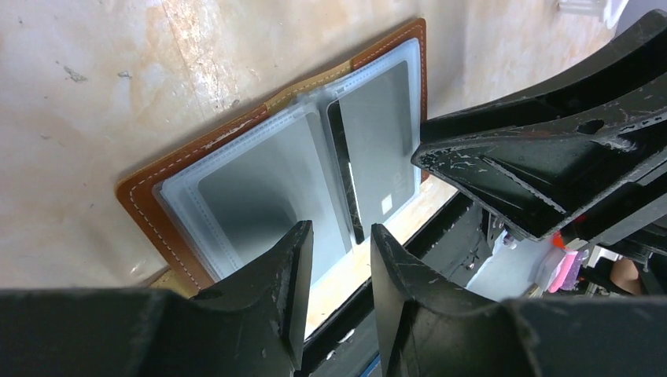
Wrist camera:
From the end effector fingertips to the brown card holder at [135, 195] it is 8 cm.
